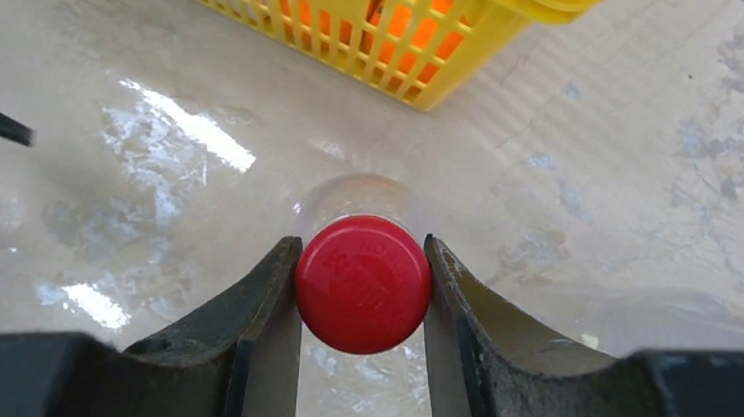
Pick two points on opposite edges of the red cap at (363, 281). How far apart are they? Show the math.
True span: about 3.1 cm
Edges: (363, 216), (363, 353)
Span in pixels = 353 - 216 = 137 px
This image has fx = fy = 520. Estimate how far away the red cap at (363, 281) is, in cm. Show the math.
Depth = focal length * true span / span in pixels = 520 * 3.1 / 137 = 11.8 cm
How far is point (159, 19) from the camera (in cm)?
42.0
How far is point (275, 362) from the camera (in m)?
0.096
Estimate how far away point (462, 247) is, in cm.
40.3
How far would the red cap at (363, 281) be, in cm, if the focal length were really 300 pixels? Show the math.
Depth = focal length * true span / span in pixels = 300 * 3.1 / 137 = 6.8 cm
